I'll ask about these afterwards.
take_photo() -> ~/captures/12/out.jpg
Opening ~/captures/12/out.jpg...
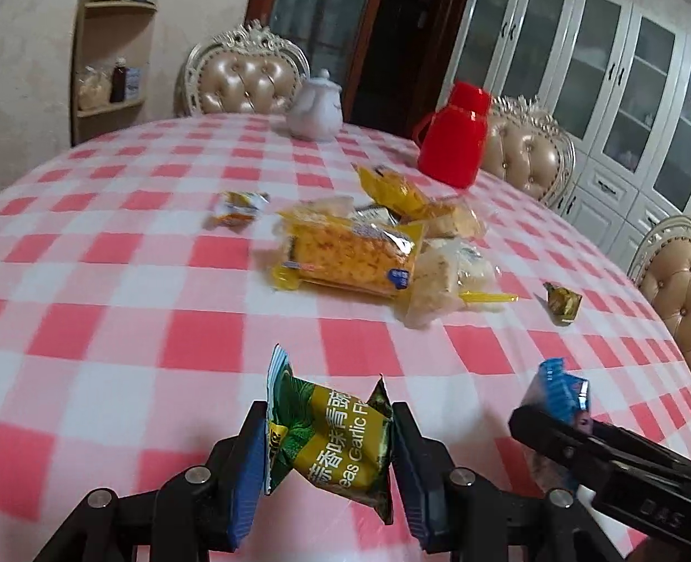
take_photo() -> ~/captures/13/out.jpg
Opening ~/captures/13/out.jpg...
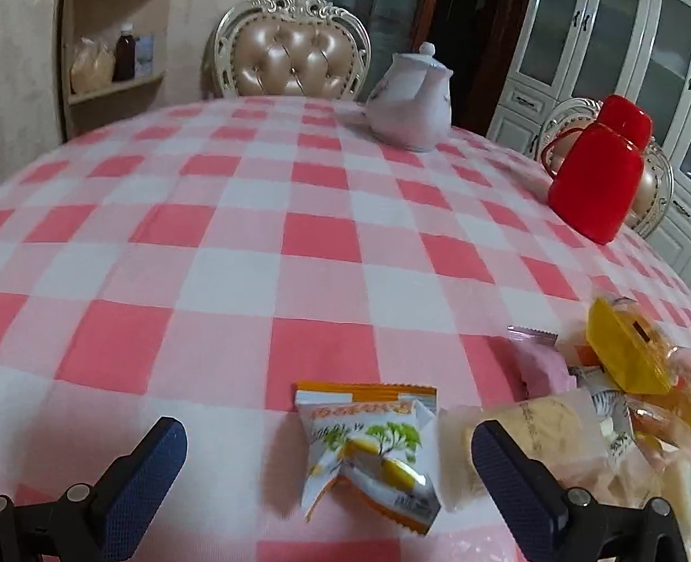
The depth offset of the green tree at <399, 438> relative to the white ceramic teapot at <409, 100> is -300mm.
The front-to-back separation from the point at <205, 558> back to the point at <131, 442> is 26mm.
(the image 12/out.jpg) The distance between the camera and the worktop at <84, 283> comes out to 224mm.
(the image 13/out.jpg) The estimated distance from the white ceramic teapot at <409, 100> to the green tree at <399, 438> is 422mm.
